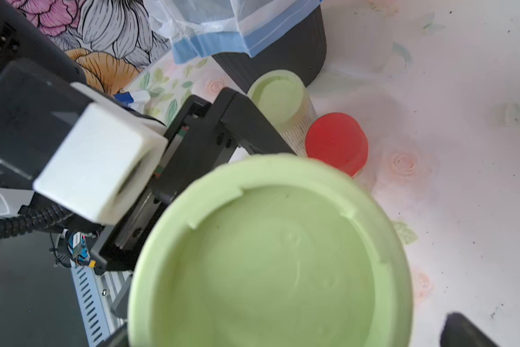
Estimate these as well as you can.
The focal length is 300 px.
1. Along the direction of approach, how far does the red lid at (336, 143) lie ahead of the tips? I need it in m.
0.243 metres
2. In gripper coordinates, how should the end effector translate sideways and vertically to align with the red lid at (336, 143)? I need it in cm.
4.4 centimetres right, 5.2 centimetres down
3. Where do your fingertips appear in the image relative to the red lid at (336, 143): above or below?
below
